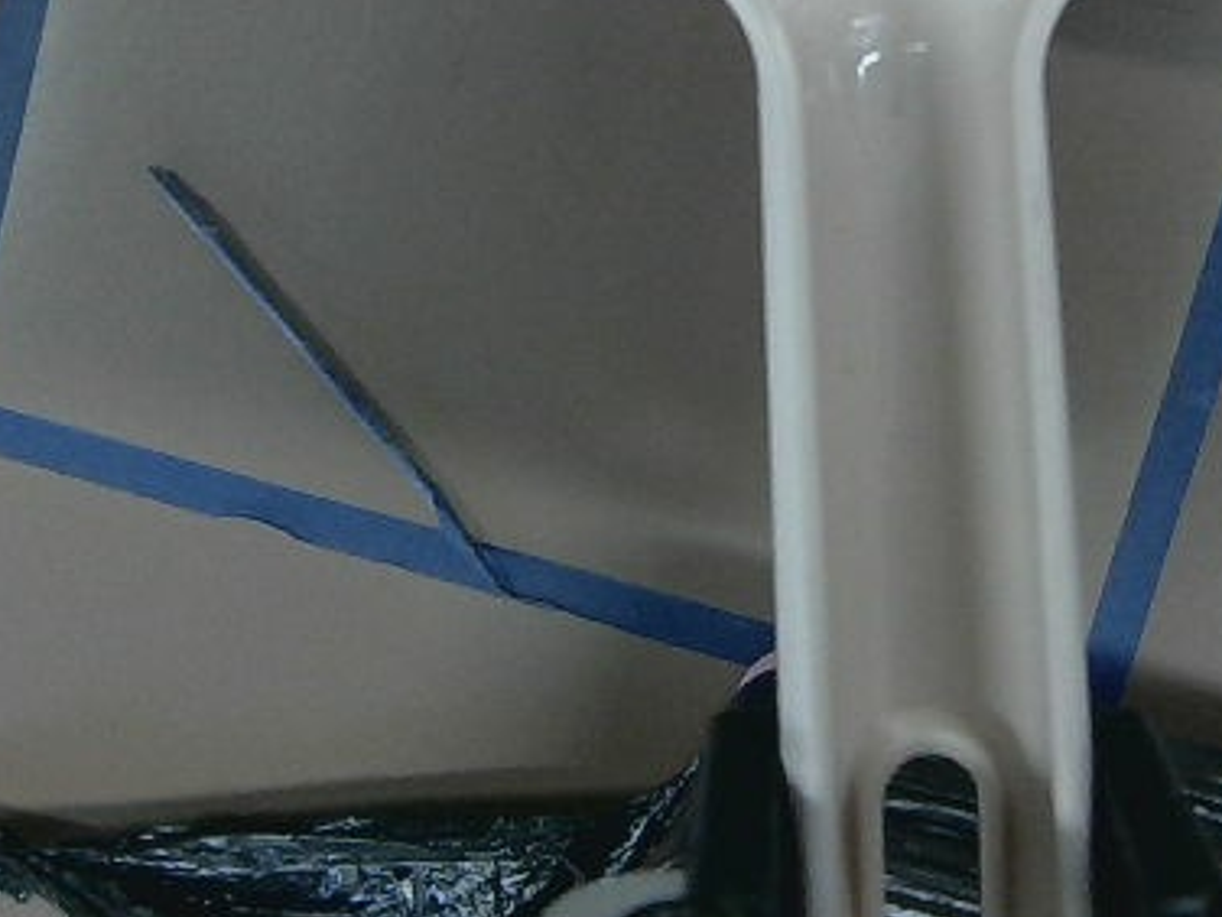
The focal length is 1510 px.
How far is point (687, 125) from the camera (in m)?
0.290
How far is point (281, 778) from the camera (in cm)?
30.6
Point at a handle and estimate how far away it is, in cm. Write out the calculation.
Position in the image: (927, 609)
Endpoints: (774, 518), (1070, 509)
Size in pixels = sqrt((1070 - 774)^2 + (518 - 509)^2) = 296 px
True size ≈ 2.9 cm
Depth = focal length * true size / size in pixels = 1510 * 2.9 / 296 = 14.8 cm
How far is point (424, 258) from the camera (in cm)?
29.4
